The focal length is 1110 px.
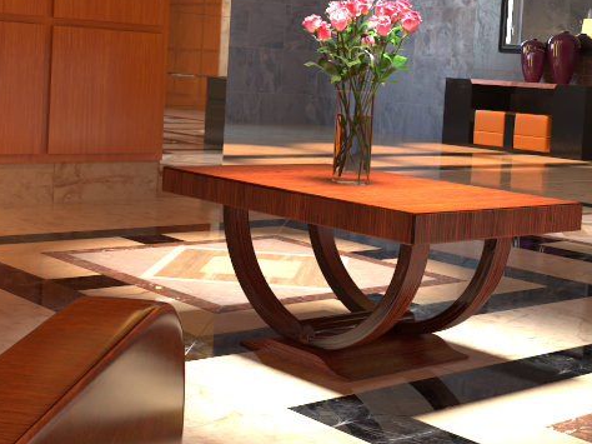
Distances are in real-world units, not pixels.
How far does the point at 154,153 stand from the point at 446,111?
303 inches

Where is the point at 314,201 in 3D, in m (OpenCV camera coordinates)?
(0.05, -0.06, 3.11)

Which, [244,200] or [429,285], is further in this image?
[429,285]

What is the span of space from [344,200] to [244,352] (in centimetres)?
71

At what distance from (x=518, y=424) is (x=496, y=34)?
12.1 m

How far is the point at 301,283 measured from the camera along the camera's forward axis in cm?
461

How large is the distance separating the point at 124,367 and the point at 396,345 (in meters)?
2.35

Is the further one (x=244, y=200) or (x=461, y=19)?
(x=461, y=19)

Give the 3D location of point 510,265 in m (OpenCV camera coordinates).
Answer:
(1.03, 0.21, 5.29)

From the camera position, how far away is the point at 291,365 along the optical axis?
3346mm

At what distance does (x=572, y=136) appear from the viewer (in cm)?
1266

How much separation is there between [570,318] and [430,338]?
2.79ft

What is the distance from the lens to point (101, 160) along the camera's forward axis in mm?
6826

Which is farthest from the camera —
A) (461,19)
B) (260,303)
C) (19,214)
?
(461,19)

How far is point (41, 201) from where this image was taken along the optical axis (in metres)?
6.65

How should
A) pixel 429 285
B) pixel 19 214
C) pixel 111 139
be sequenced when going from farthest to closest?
1. pixel 111 139
2. pixel 19 214
3. pixel 429 285

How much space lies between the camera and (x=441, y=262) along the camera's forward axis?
5.30 meters

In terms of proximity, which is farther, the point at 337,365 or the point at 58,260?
the point at 58,260

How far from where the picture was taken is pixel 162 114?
23.1 ft

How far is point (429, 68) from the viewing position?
15.4m

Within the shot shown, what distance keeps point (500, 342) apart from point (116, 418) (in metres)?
2.73

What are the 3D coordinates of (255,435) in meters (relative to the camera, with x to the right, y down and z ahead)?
(-0.10, 0.51, 2.71)

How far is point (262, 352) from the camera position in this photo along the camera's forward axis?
3.49 metres
